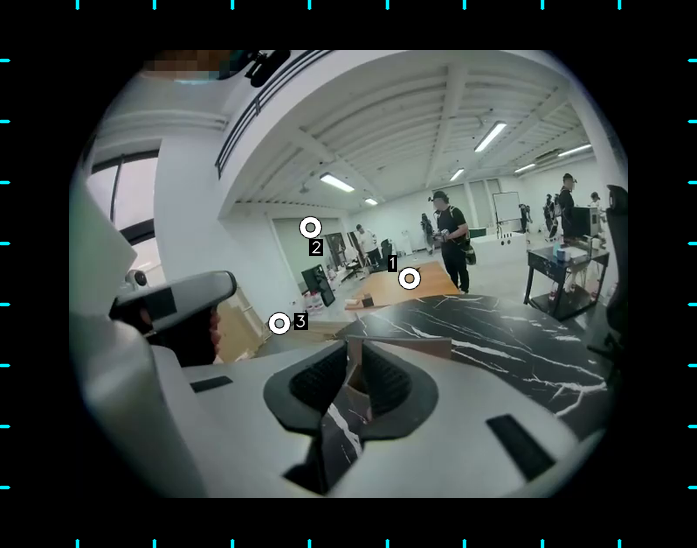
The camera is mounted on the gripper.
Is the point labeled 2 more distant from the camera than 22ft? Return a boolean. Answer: False
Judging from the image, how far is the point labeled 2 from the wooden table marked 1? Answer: 12.4ft
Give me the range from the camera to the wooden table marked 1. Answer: 4.8ft
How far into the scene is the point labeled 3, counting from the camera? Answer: 8.8ft
